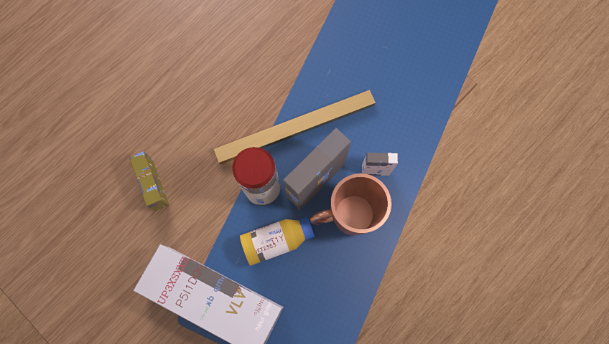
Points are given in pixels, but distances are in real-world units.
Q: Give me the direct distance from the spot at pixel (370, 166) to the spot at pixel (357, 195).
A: ~5.6 cm
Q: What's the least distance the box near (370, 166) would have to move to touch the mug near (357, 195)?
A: ~2.4 cm
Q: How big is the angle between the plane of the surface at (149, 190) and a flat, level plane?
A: ~0 degrees
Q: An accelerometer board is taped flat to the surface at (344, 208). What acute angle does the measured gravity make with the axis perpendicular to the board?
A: ~0 degrees
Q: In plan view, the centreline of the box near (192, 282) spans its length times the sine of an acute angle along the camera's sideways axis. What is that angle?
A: ~61 degrees
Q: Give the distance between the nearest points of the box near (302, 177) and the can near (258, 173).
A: ~1.2 cm
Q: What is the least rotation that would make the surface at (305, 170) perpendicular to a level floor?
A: ~90 degrees
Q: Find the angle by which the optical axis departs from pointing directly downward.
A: ~13 degrees
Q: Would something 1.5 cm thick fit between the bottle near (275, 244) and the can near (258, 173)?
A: Yes
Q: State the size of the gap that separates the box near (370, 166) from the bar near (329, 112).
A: ~8.0 cm
